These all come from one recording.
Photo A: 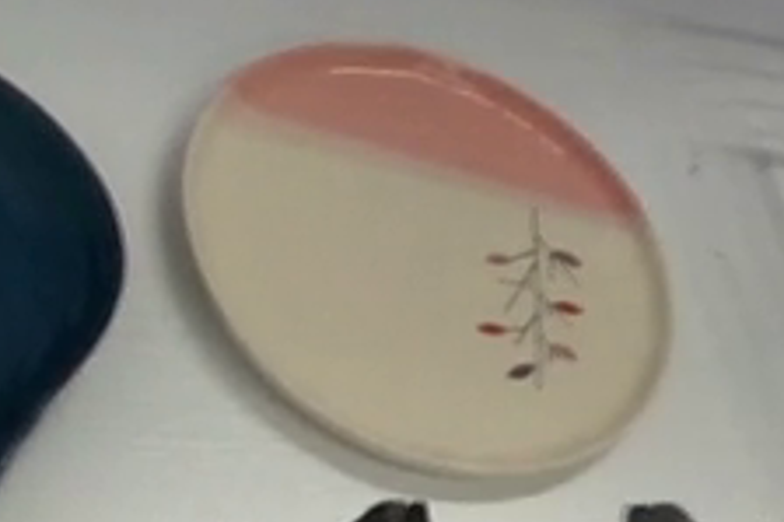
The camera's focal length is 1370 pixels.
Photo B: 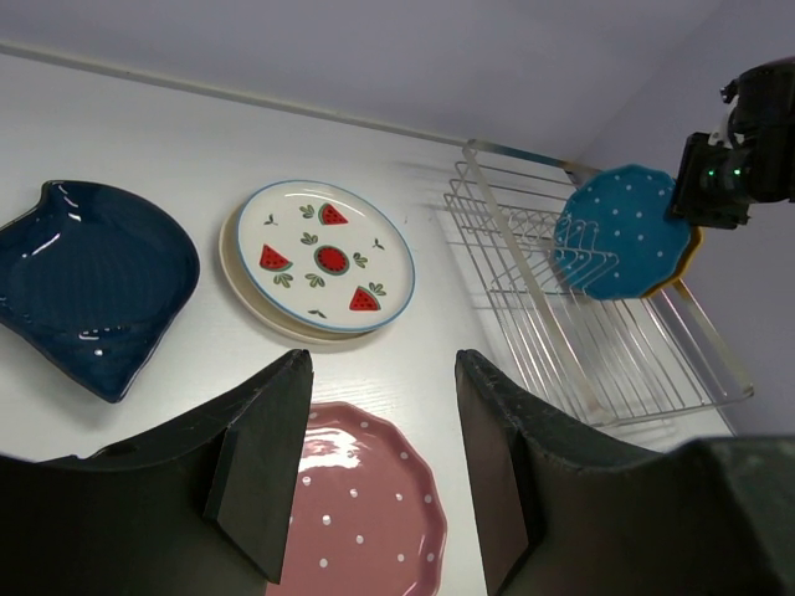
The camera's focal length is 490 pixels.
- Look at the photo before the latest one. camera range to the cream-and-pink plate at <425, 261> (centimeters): 53.6
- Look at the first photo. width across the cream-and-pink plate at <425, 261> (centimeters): 20.4
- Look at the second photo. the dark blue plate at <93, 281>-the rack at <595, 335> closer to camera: dark blue plate
